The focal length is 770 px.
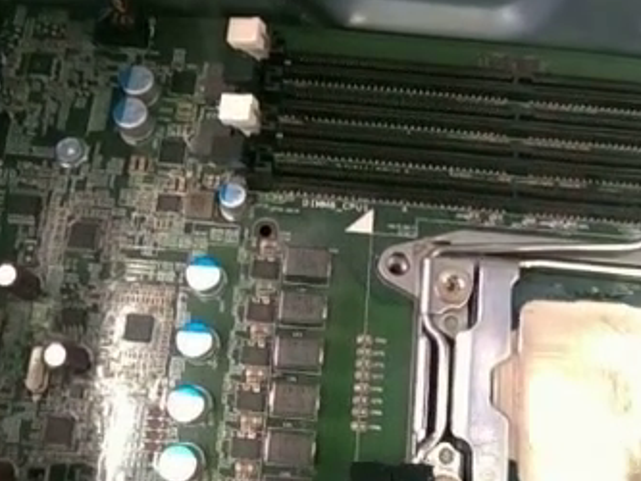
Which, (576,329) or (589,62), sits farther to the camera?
(589,62)

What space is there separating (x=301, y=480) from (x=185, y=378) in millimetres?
34

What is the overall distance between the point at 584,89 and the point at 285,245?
0.087m

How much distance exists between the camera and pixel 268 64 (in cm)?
18.2

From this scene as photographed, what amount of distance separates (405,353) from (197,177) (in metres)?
0.065

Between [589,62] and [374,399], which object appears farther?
[589,62]

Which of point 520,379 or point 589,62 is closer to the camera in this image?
point 520,379

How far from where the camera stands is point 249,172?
0.181 metres

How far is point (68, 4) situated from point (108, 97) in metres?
0.029

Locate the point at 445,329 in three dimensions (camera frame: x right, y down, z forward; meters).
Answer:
(0.029, 0.020, 0.176)

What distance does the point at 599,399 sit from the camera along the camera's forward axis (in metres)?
0.168

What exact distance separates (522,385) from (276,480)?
58 millimetres

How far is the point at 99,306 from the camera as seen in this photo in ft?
0.589

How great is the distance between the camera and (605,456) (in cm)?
16.5

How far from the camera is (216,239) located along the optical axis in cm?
18.4

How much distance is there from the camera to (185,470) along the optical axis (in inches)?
6.41

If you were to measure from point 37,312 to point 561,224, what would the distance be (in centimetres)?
12.6

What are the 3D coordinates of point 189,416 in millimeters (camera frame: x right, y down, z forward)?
(-28, 37, 166)

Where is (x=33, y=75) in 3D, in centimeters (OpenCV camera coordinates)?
(-7.3, -4.2, 19.4)

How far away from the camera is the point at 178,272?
0.182 m

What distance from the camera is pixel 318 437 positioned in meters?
0.173
